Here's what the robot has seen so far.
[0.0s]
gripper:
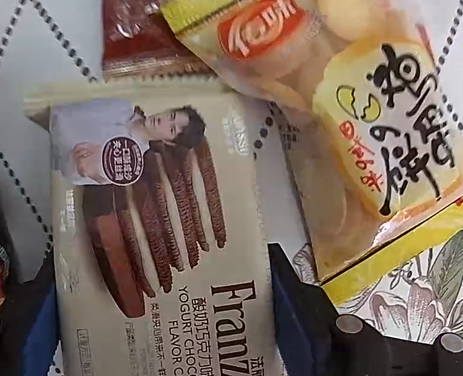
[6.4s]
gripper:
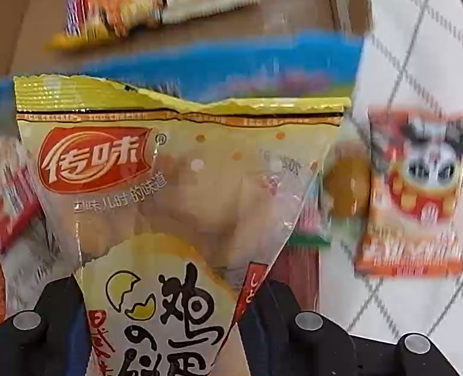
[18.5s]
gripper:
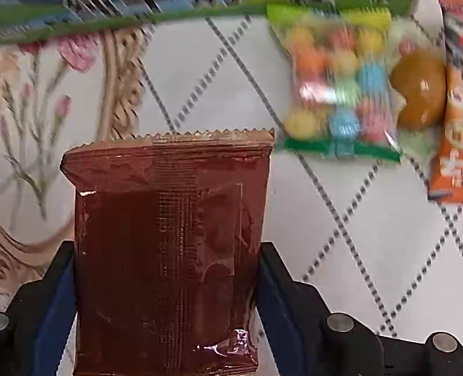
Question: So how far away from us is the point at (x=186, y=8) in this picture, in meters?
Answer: 0.237 metres.

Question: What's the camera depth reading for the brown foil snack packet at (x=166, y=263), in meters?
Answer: 0.113 metres.

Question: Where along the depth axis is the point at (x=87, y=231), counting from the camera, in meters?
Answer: 0.109 metres.

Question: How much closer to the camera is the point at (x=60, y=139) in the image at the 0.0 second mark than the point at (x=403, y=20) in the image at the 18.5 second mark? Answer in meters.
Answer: 0.123 metres.

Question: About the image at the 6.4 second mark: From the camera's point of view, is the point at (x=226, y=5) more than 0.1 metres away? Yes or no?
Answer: Yes.

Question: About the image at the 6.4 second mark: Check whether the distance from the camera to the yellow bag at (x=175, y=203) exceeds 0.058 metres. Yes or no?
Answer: Yes.

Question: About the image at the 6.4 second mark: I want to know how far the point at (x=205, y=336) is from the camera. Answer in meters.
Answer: 0.090 metres.

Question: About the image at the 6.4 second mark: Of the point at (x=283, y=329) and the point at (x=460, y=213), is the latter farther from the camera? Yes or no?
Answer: Yes.

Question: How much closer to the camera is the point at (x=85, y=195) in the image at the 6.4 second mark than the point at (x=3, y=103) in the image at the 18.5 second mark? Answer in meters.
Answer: 0.213 metres.

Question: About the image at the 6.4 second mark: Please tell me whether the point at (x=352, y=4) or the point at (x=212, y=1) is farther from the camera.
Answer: The point at (x=212, y=1).

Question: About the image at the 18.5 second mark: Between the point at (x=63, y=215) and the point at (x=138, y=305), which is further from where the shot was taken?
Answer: The point at (x=63, y=215).

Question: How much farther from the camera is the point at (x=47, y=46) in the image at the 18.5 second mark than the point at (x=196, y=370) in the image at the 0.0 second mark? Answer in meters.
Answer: 0.189 metres.

